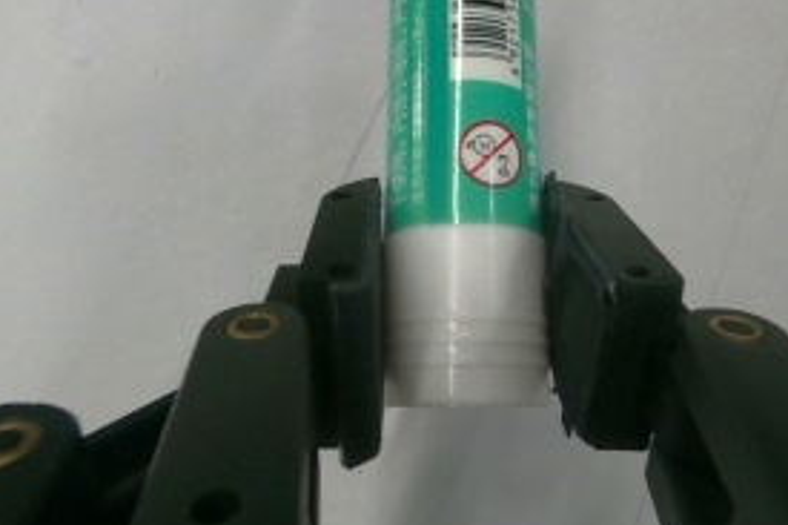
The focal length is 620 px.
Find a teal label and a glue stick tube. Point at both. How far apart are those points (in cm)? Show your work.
Teal label: at (462, 47), depth ~ 8.6 cm
Glue stick tube: at (465, 351), depth ~ 8.1 cm
Offset in the image plane ~ 4.1 cm
Depth offset = 8.6 - 8.1 = 0.5 cm
Total distance = sqrt(offset in the image plane**2 + depth offset**2) = sqrt(4.1**2 + 0.5**2) = 4.1 cm
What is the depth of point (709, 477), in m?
0.07
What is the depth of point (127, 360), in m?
0.15
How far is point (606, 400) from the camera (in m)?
0.08
